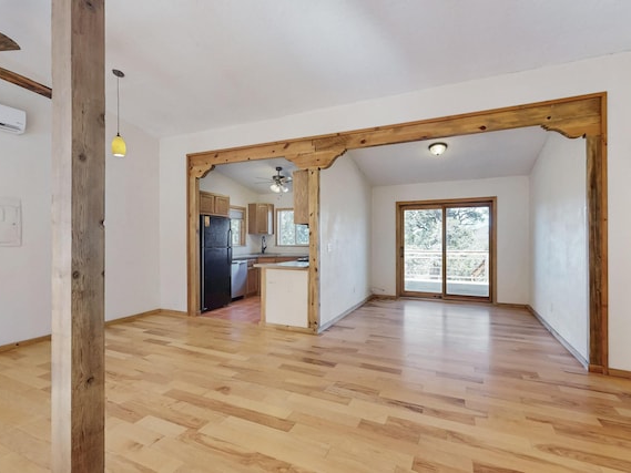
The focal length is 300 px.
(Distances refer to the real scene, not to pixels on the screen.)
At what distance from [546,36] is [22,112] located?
5.24m

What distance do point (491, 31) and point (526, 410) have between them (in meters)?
2.92

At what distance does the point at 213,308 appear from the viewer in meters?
5.22

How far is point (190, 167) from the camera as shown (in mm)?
4844

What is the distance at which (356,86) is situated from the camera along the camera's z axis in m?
3.32

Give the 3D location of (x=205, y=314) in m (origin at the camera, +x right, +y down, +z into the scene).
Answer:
(-1.77, 1.26, 4.95)

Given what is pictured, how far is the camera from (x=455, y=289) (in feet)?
19.6

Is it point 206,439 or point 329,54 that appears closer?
point 206,439

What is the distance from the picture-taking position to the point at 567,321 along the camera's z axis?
3.32 m

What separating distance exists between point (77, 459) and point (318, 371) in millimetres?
1813

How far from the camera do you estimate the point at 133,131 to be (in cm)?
465

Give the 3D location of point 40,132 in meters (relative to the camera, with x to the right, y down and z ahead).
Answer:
(-3.28, -1.25, 3.68)

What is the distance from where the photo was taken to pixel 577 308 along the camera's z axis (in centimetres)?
305

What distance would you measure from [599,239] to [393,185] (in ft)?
12.8

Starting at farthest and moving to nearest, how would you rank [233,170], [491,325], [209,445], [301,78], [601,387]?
[233,170] → [491,325] → [301,78] → [601,387] → [209,445]

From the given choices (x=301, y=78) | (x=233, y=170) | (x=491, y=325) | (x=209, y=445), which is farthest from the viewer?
(x=233, y=170)

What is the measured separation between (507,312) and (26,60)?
725 centimetres

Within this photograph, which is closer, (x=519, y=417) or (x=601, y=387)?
(x=519, y=417)

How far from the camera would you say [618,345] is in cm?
260

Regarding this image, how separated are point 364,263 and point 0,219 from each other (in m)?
5.10

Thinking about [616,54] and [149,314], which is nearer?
[616,54]

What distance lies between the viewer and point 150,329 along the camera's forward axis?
13.5ft

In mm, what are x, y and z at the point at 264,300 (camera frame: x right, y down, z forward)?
(-713, 905, 4279)
